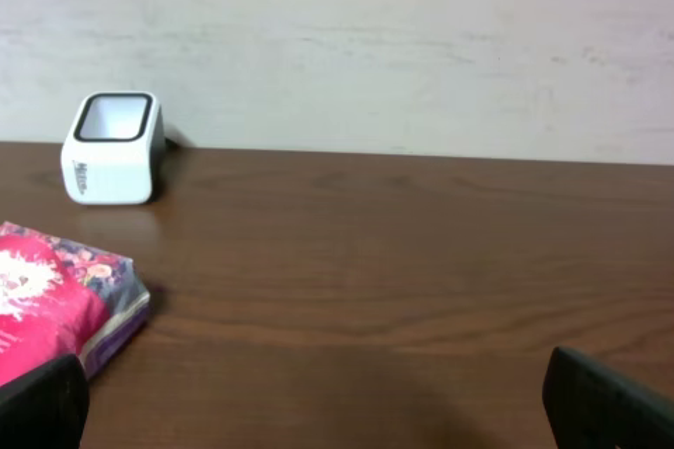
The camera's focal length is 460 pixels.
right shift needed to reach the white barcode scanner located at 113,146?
No

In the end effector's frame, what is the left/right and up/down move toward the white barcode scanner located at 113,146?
Left by 7.7 inches, then down by 1.7 inches

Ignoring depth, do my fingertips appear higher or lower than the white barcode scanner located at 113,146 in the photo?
Lower

